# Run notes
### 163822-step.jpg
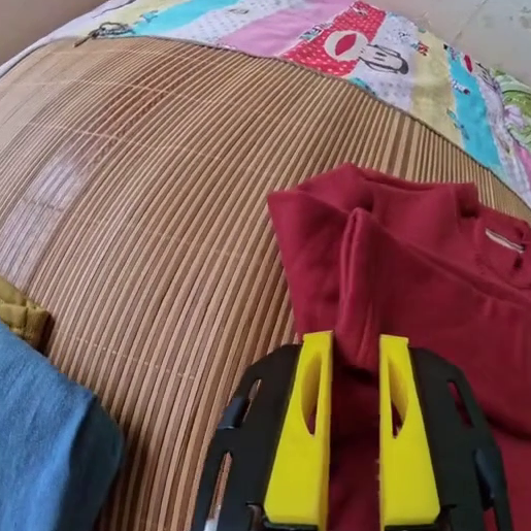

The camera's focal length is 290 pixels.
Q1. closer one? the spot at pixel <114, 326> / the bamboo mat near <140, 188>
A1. The spot at pixel <114, 326>.

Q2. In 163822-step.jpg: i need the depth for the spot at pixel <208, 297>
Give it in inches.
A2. 8.5 inches.

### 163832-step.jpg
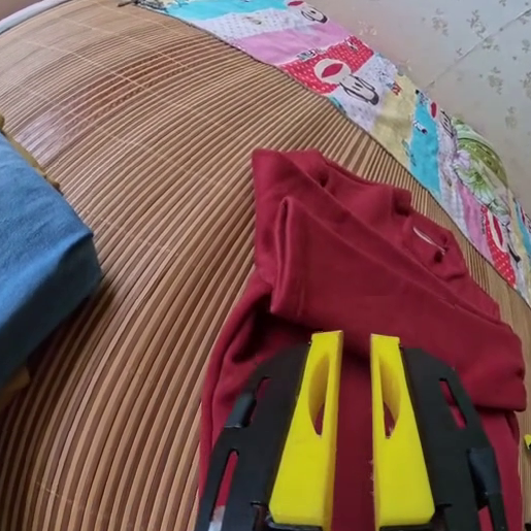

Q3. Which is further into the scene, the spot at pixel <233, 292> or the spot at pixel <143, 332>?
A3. The spot at pixel <233, 292>, by depth.

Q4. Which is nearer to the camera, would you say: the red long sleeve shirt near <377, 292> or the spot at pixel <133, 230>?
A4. The closer one is the spot at pixel <133, 230>.

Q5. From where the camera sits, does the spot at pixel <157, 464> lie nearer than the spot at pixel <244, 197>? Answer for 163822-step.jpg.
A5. yes

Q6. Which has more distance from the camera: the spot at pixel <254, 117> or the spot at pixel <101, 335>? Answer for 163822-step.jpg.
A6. My answer is the spot at pixel <254, 117>.

